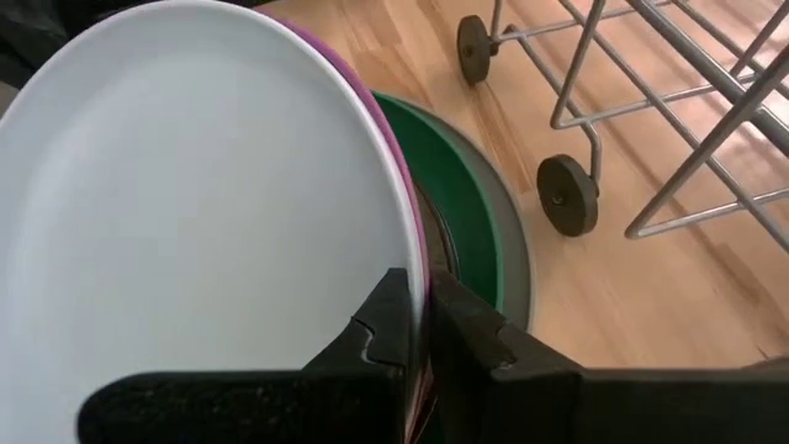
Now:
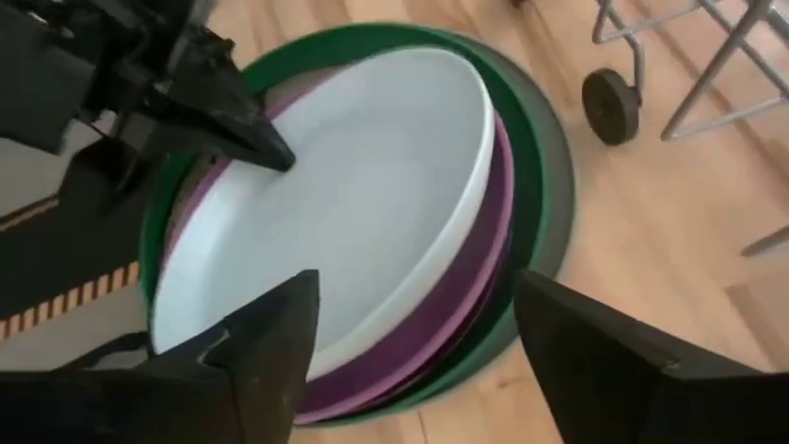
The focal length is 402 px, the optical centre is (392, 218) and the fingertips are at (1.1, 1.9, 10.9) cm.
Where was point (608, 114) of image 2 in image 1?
[566, 203]
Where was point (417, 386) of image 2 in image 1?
out of view
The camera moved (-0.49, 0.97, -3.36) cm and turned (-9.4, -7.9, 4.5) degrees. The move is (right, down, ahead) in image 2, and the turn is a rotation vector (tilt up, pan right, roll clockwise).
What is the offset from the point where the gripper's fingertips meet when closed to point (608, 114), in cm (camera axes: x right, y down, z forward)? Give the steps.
In image 1: (566, 203)
Lens distortion: small
Corrected for the turn = (566, 203) rotated by (9.4, 7.9, -4.5) degrees = (637, 115)
Parallax in x = 637 - 608 = 29 px
Pixels from centre = 637 - 392 = 245 px
Depth = (focal length · move right - pixels from centre · move ahead) / parallax = (402 · (-0.49) - 245 · (-3.36)) / 29 = (-196.98 - (-823.2)) / 29 = 626.22 / 29 = 21.6 cm
Right of the camera = (x - centre x) · depth / focal length = (608 - 392) · 21.6 / 402 = 11.6 cm
Down from the camera = (y - centre y) · depth / focal length = (114 - 218) · 21.6 / 402 = -5.6 cm
From the fingertips = (right, down, depth) - fingertips = (11.6, -5.6, 21.6) - (1.1, 1.9, 10.9) = (10.5, -7.5, 10.7) cm
Would closing now pinch that exact spot? no
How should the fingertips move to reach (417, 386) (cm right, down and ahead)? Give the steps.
In image 1: out of view, so can't triangulate
Estimated depth ≈ 18.1 cm
Right of the camera = (x - centre x) · depth / focal length = (417 - 392) · 18.1 / 402 = 1.1 cm
Down from the camera = (y - centre y) · depth / focal length = (386 - 218) · 18.1 / 402 = 7.6 cm
From the fingertips = (right, down, depth) - fingertips = (1.1, 7.6, 18.1) - (1.1, 1.9, 10.9) = (0.0, 5.7, 7.2) cm
Would closing now pinch that exact spot? no
